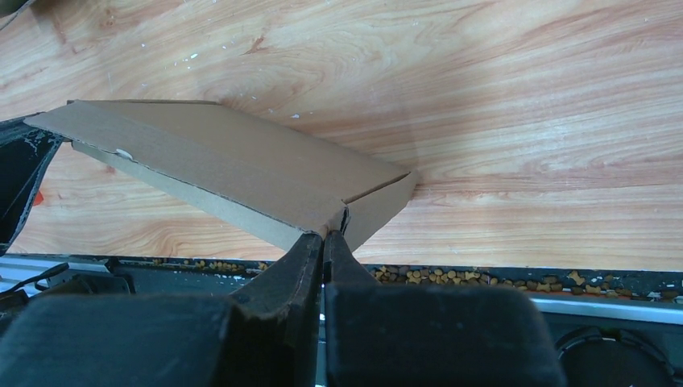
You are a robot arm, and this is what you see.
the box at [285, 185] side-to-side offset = 19 mm left
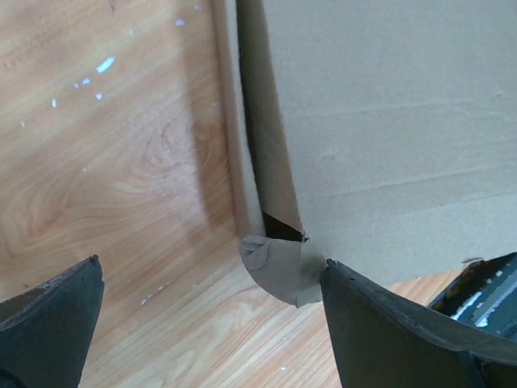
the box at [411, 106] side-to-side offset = 85 mm right
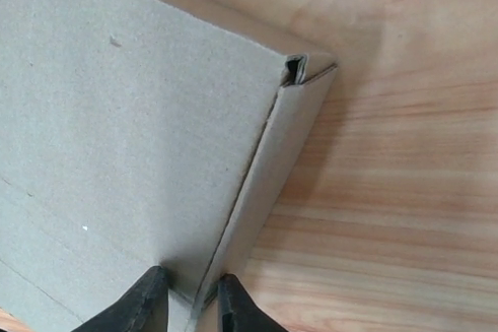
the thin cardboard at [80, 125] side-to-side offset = 35 mm left
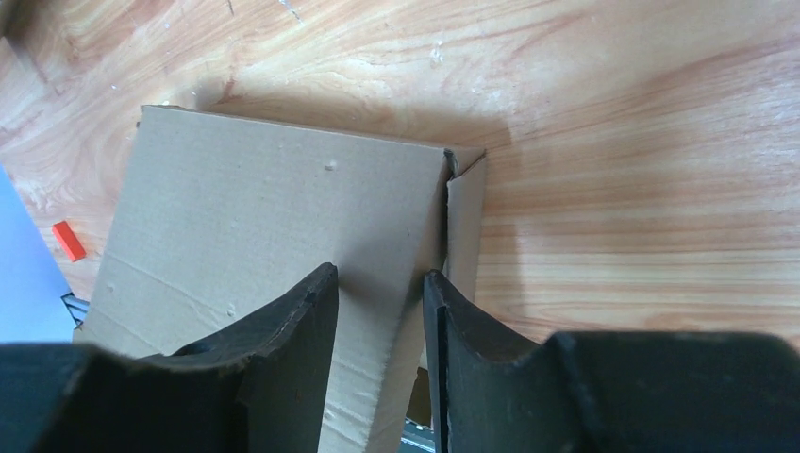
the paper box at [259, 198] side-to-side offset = 53 mm left
